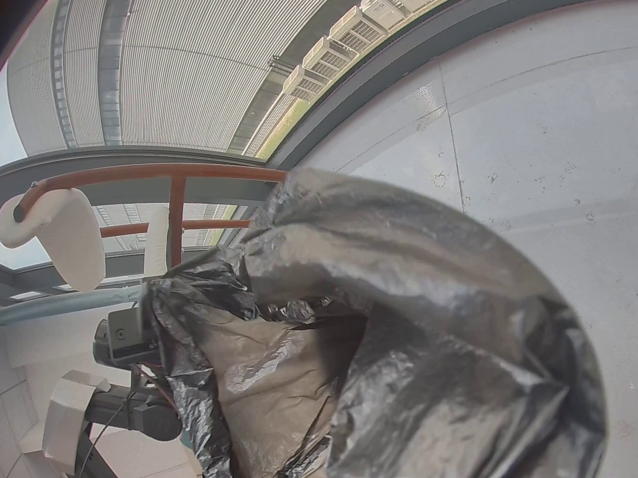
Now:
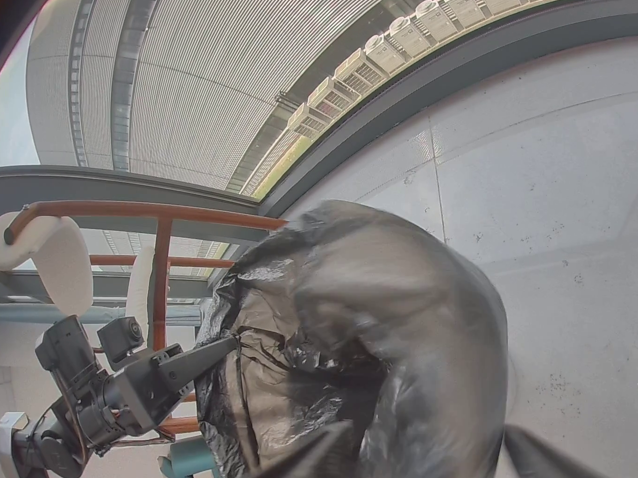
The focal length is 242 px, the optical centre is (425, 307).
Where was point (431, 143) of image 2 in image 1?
[442, 91]
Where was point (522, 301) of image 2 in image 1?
[537, 239]
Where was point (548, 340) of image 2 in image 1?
[561, 275]
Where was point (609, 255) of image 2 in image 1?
[619, 195]
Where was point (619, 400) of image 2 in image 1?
[629, 334]
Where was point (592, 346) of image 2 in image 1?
[604, 282]
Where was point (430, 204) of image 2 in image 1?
[443, 149]
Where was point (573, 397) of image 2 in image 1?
[585, 331]
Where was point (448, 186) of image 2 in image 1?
[461, 131]
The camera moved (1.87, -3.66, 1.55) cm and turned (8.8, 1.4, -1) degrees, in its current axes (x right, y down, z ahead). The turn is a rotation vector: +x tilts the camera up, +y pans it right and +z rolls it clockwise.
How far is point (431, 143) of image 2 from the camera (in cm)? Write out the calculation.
Same point in image 1: (442, 91)
Lens distortion: too large to triangulate
Estimated depth ≈ 40.8 cm
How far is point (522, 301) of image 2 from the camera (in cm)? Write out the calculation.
Same point in image 1: (537, 239)
Lens distortion: too large to triangulate
Estimated depth ≈ 32.5 cm
